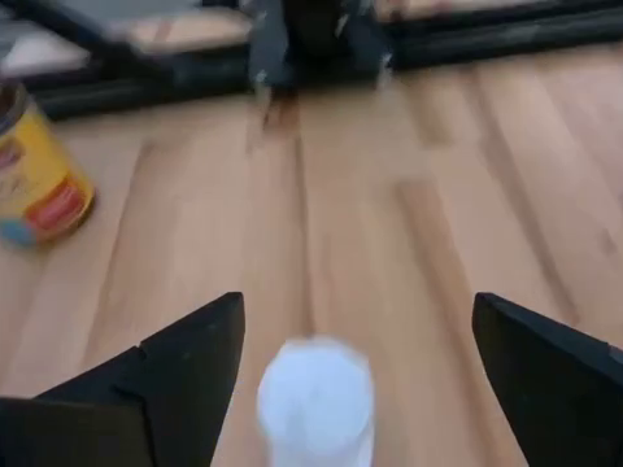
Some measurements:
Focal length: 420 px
Operator: In this picture, how far from the camera is the spot at (449, 68)? Roughly is fine. Say it as you would aloud.
Robot: fifteen inches
Operator: Measure how much further back the spot at (347, 214) is relative to the spot at (510, 309). Roughly is fine. Say it as you would aloud.
Robot: eight inches
Operator: Farther one, the spot at (622, 310) or the spot at (35, 183)?
Robot: the spot at (35, 183)
Operator: Determine whether the spot at (70, 369) is located at a distance greater than 8 inches from the camera.
Robot: yes
Operator: From where this photo was taken, how far away is the spot at (82, 406)? Roughly is fine. Say it as you would aloud.
Robot: two inches
Operator: Between the spot at (35, 183) and the spot at (70, 369), what's the distance? Roughly is fine. Say it as you would aloud.
Robot: five inches
